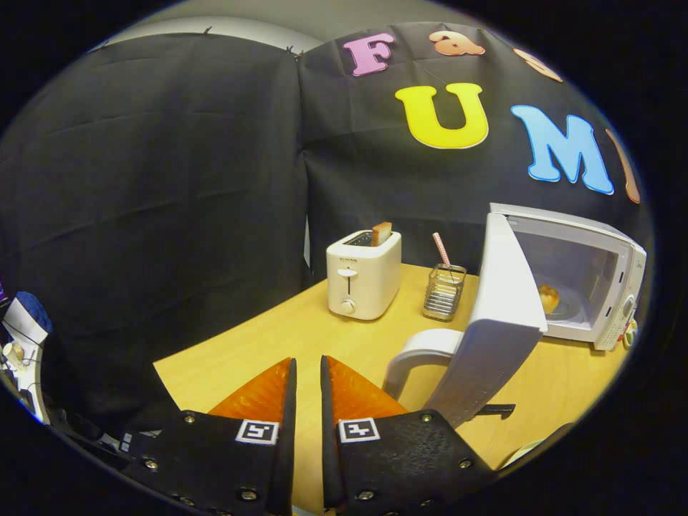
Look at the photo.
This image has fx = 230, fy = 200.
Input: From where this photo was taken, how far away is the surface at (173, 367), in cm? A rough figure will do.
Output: 29 centimeters
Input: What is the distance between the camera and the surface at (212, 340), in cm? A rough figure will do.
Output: 39 centimeters
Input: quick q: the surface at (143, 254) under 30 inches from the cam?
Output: yes
